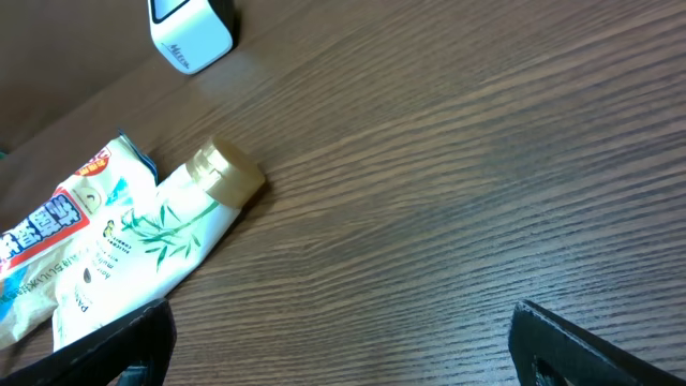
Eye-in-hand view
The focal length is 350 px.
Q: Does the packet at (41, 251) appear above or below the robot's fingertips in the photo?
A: Above
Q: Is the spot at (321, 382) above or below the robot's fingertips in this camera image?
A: Below
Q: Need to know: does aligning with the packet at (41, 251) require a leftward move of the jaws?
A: Yes
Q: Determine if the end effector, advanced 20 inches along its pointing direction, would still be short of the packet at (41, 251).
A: No
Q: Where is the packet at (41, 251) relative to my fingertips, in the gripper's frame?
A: 10.0 inches to the left, 3.8 inches down, 6.7 inches forward
